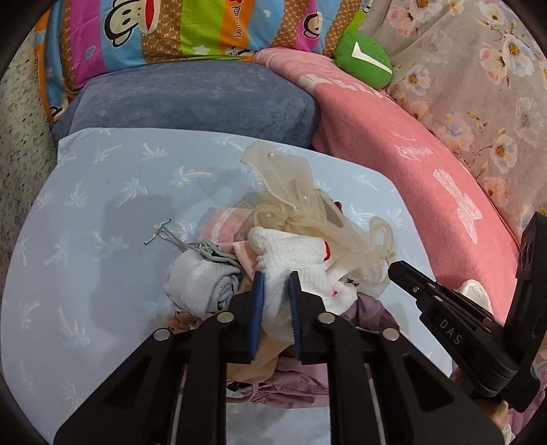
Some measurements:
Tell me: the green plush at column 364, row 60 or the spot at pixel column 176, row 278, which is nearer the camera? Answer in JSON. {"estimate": "spot at pixel column 176, row 278"}
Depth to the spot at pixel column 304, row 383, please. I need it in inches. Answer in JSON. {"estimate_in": 4.6}
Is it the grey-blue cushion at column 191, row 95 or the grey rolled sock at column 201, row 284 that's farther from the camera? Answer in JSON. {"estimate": "grey-blue cushion"}
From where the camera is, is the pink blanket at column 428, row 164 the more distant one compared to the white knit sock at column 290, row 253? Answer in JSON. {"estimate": true}
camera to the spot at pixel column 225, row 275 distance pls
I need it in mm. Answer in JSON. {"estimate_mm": 144}
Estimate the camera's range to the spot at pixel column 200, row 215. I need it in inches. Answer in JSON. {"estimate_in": 8.8}
